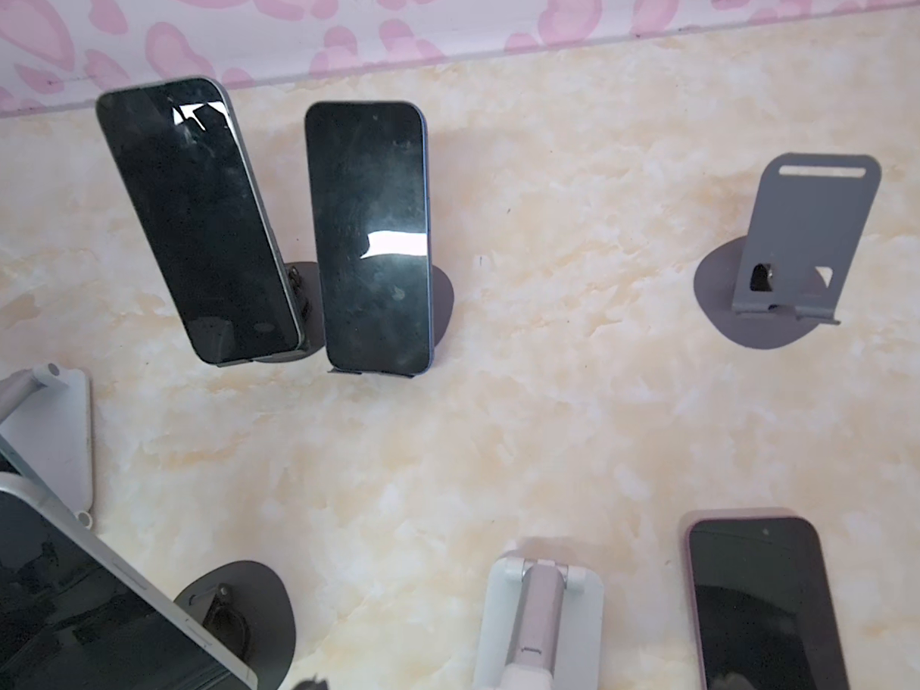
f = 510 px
Does the phone located at (364, 138) fit in 3 centimeters of space side to side? True or false?
Answer:
False.
Estimate how far from the lens the white stand located at (36, 407) is.
Answer:
Looks like 36.2 centimeters.
